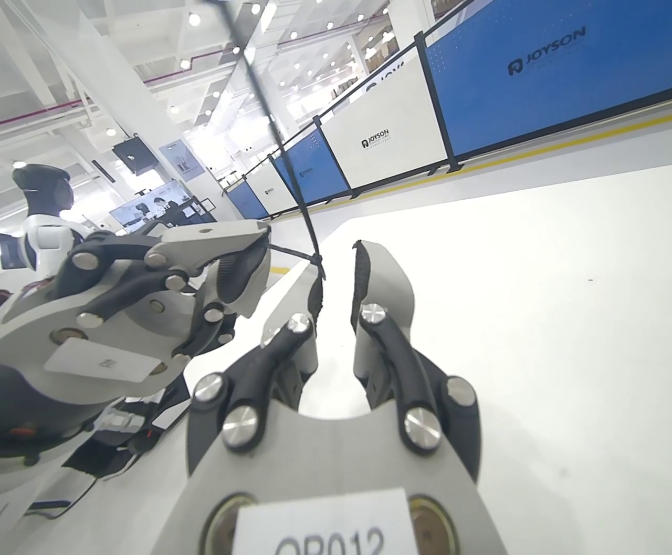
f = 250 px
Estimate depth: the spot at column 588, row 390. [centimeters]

17.4 cm

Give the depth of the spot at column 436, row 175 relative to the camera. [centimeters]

230.0 cm

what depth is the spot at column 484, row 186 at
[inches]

67.9 in

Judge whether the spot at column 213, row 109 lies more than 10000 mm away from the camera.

No

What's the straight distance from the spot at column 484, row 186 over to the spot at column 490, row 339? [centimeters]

185.6 cm

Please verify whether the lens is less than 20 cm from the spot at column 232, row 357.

No

